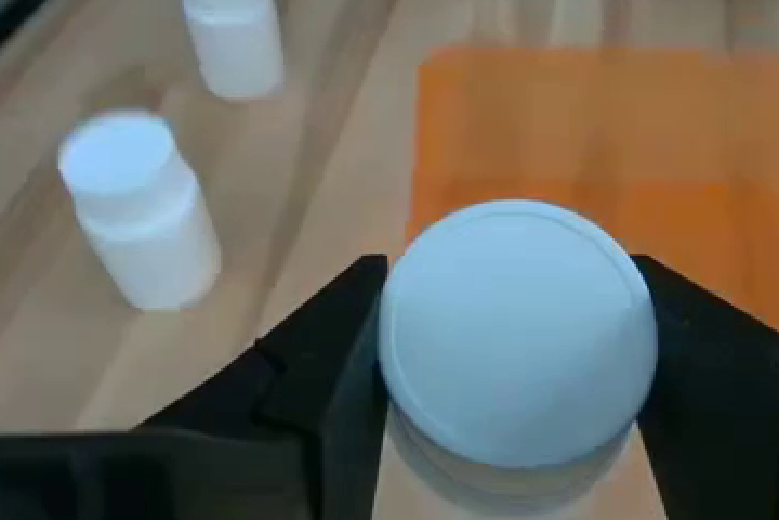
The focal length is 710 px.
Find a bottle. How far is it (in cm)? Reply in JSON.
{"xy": [126, 174], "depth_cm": 22.2}
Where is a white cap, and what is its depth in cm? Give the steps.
Location: (516, 308)
Opposite edges: (518, 200), (518, 466)
Size in pixels = 466 - 200 = 266 px
Physical size: about 3.4 cm
Depth = focal length * physical size / size in pixels = 710 * 3.4 / 266 = 9.1 cm
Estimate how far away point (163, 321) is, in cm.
26.4
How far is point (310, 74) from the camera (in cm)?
35.8
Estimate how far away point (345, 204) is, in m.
0.305
